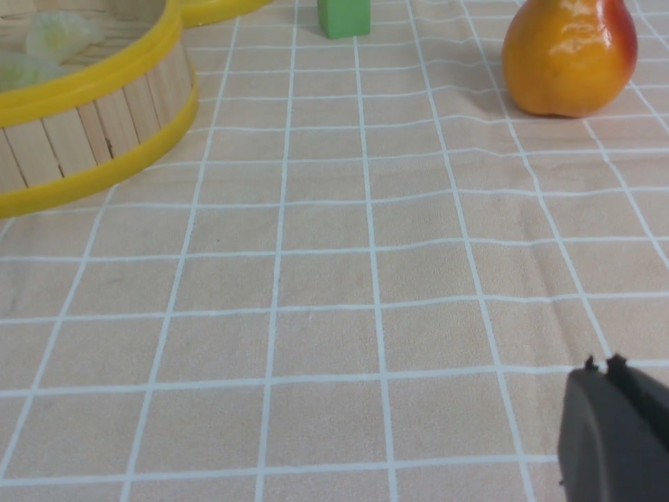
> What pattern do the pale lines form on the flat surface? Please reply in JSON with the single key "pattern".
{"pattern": "grid"}
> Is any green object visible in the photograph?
Yes, a green object is visible at the top of the photograph.
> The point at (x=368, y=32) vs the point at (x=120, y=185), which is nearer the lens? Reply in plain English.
Between the point at (x=368, y=32) and the point at (x=120, y=185), the lens is nearest to the point at (x=120, y=185).
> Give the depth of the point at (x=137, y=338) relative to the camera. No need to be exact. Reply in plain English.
The point at (x=137, y=338) is at a depth of 29 centimetres.
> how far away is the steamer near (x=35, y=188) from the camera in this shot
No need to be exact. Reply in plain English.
The depth at the steamer near (x=35, y=188) is 34 centimetres.
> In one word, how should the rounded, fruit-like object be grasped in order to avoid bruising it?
Gently
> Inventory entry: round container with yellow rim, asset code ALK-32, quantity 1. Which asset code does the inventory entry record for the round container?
The inventory entry records the asset code ALK-32.
